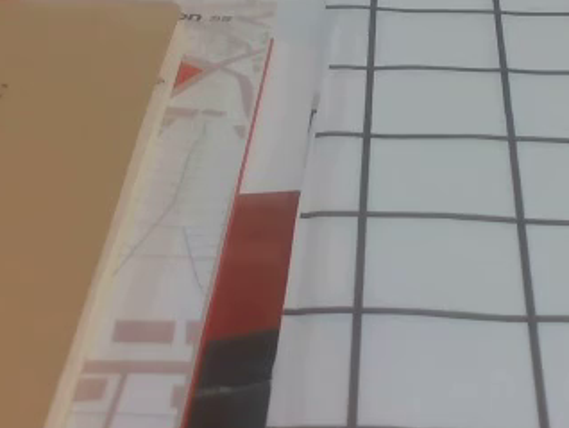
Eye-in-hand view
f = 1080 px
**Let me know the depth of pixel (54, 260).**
28 cm

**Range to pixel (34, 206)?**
29 cm

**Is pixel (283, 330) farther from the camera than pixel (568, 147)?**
No

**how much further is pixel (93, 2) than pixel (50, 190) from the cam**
7 cm

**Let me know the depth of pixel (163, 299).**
28 cm

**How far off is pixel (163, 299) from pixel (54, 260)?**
3 cm

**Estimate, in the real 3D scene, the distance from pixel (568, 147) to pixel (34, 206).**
17 cm

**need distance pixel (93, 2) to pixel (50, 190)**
9 cm

